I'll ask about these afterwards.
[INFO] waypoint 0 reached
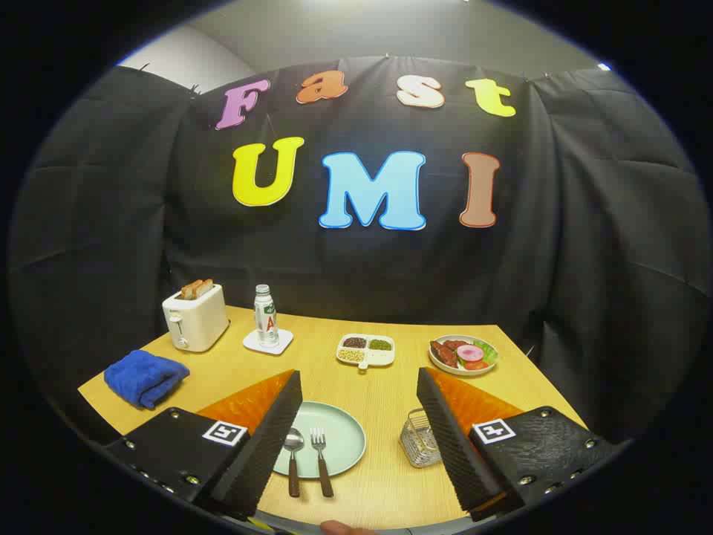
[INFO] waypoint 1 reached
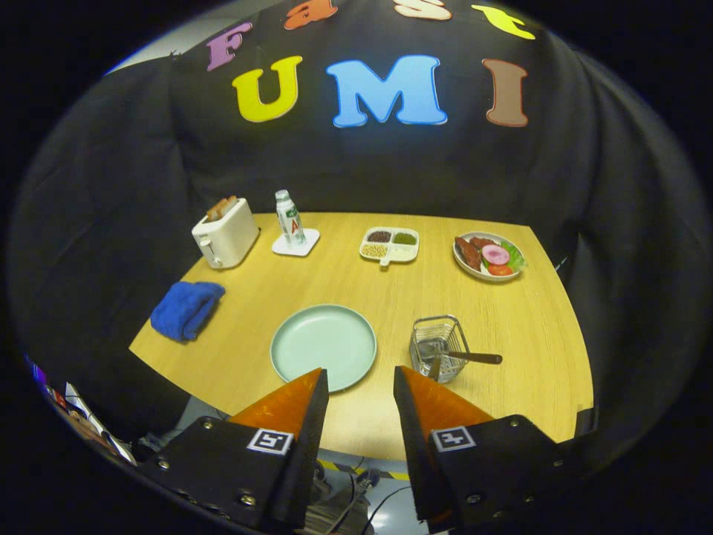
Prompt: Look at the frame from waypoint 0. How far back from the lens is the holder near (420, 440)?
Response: 240 millimetres

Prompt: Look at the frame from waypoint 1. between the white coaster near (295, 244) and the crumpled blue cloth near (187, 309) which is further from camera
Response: The white coaster

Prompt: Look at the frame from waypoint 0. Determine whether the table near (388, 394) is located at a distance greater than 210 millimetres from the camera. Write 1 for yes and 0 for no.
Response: 1

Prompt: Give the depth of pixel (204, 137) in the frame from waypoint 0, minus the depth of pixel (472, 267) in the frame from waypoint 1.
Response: 273 millimetres

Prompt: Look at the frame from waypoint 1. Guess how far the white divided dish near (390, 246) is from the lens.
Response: 662 millimetres

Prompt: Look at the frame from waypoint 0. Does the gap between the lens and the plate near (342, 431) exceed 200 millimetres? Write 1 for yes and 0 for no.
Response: 1

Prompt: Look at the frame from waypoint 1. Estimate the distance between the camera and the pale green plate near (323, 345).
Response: 441 millimetres

